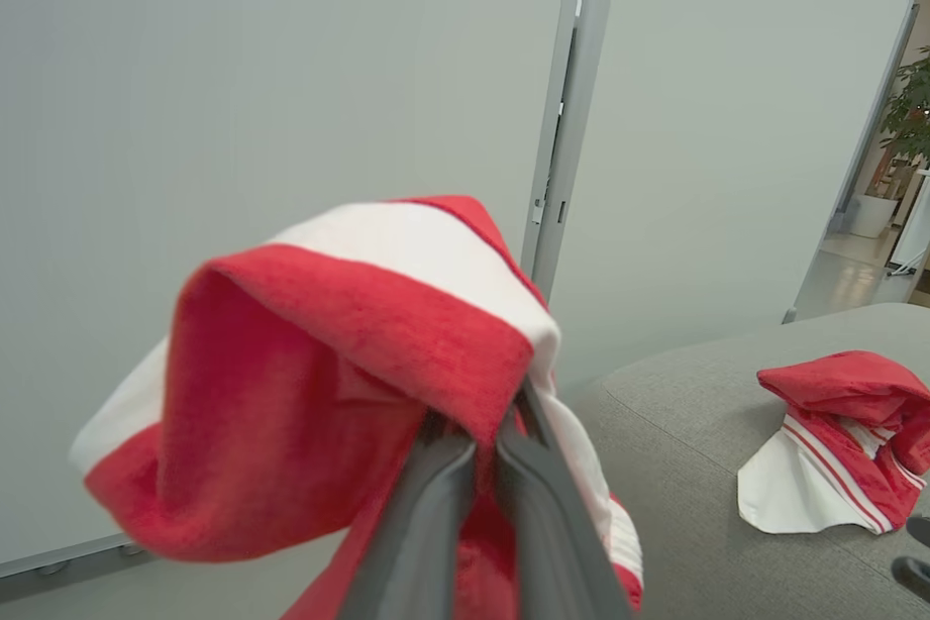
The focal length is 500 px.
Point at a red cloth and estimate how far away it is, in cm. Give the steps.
Location: (853, 385)
Endpoints: (828, 450), (911, 372)
Span in the image = √((911 − 828)² + (450 − 372)²) = 114 px
Physical span ≈ 9.1 cm
Distance = focal length × physical span ÷ span in the image = 500 × 9.1 ÷ 114 = 39.9 cm
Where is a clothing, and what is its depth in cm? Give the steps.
Location: (830, 476)
Endpoints: (848, 523), (850, 351)
Span in the image = √((850 − 848)² + (523 − 351)²) = 172 px
Physical span ≈ 14.7 cm
Distance = focal length × physical span ÷ span in the image = 500 × 14.7 ÷ 172 = 42.7 cm
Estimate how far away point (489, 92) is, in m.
0.633
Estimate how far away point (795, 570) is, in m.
0.406
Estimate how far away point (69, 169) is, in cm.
43.1
